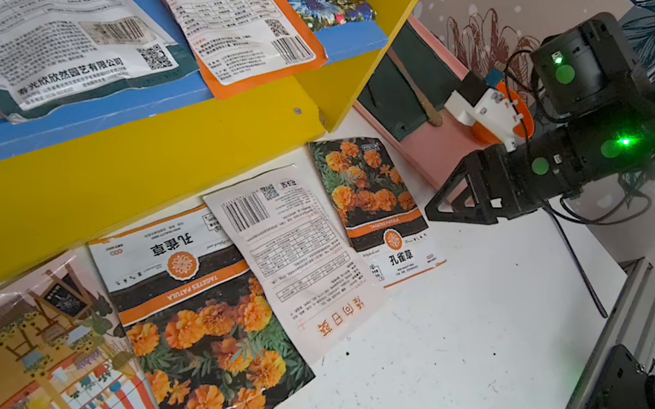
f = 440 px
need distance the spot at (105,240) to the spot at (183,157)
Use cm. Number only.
9.7
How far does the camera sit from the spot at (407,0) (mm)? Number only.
403
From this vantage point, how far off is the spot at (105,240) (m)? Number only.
0.374
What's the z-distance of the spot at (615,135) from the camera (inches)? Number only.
13.4
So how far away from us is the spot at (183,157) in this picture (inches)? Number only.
16.9
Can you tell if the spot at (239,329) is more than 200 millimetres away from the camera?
yes
